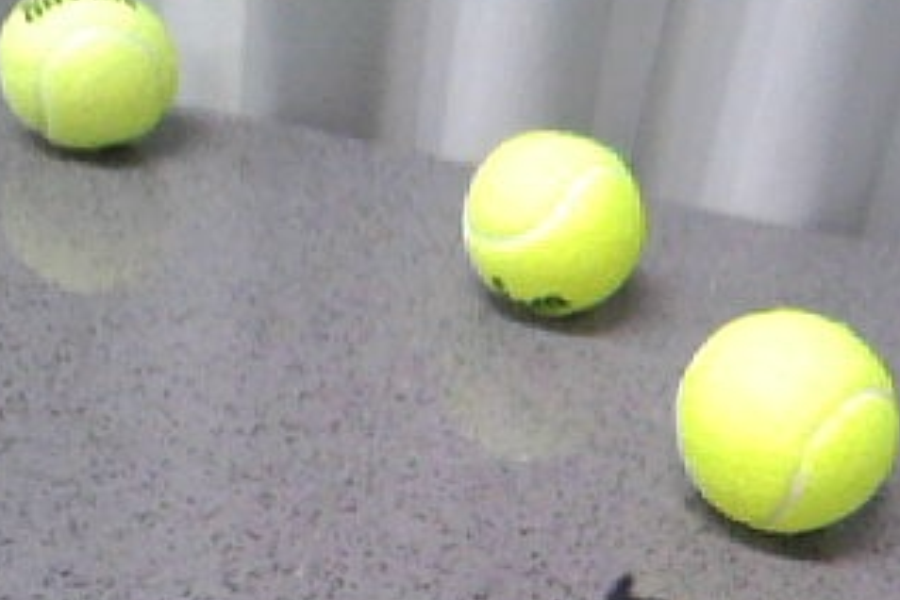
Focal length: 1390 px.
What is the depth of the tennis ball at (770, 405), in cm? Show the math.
True span ~ 6.6 cm
Opposite edges: (707, 342), (865, 500)
Span in pixels = sqrt((865 - 707)**2 + (500 - 342)**2) = 223 px
Distance = focal length * true span / span in pixels = 1390 * 6.6 / 223 = 41.1 cm
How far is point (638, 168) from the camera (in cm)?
68.0
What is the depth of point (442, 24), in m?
0.645
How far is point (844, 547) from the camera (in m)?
0.427
